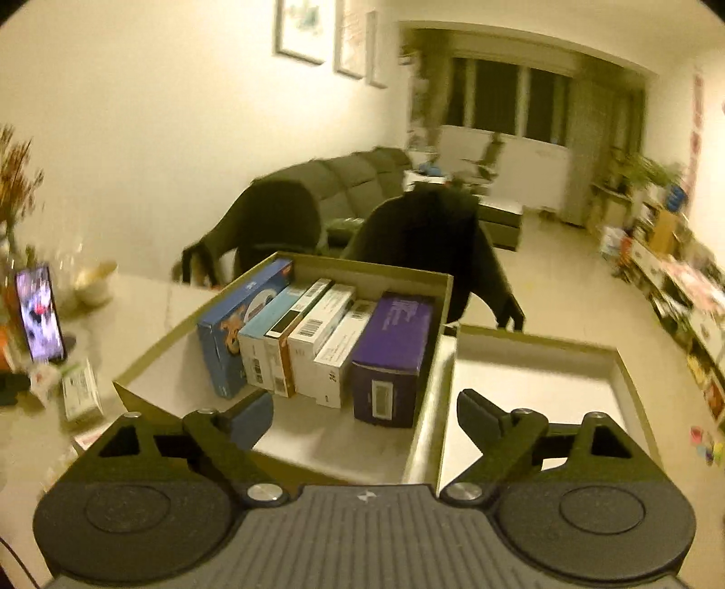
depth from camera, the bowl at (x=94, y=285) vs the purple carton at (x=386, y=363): farther
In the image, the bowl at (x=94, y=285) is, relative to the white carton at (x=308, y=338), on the left.
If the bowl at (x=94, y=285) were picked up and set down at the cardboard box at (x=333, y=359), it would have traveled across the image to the right.
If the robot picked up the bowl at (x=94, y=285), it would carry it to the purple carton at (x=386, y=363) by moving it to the right in the frame.
